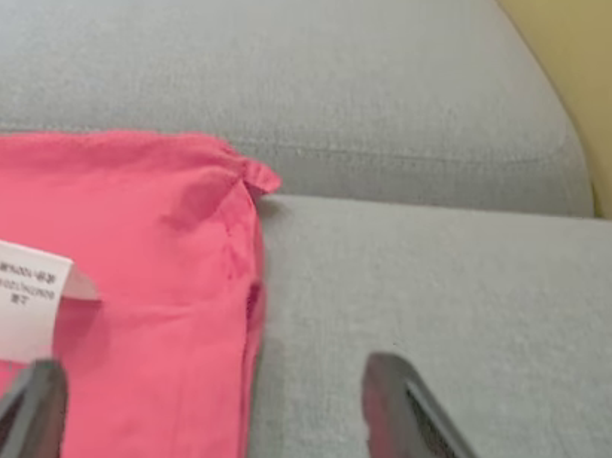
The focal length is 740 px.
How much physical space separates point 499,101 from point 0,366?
42.2 centimetres

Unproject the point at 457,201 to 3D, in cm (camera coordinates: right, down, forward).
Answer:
(9.4, -1.6, 48.8)

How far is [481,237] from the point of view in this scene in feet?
1.08

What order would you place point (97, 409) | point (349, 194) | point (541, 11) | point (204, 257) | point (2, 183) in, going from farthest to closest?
point (541, 11)
point (349, 194)
point (2, 183)
point (204, 257)
point (97, 409)

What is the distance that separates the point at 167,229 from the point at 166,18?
1.153ft

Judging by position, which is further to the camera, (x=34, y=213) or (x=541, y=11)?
(x=541, y=11)

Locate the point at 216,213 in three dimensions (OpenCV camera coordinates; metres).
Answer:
(-0.037, -0.006, 0.305)

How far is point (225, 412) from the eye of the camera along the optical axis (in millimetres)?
186

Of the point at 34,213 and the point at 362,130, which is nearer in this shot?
the point at 34,213

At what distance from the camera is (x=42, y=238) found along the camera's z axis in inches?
10.93

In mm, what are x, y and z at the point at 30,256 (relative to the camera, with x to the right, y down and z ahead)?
(-79, 7, 202)

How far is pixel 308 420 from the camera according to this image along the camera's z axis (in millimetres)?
204

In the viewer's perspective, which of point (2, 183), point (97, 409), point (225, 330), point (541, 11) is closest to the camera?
point (97, 409)

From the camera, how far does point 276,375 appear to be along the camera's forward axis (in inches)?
8.61

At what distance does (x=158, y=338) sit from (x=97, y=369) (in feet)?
0.07

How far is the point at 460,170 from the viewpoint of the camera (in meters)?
0.49

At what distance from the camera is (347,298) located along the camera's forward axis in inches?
10.38

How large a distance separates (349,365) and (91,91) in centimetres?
34.4

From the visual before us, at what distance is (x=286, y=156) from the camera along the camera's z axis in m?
0.48

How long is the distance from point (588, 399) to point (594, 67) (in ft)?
1.39

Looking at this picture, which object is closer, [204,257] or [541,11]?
[204,257]

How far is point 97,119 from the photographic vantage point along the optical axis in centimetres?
48.6

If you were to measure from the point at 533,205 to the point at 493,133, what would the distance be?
0.05 metres
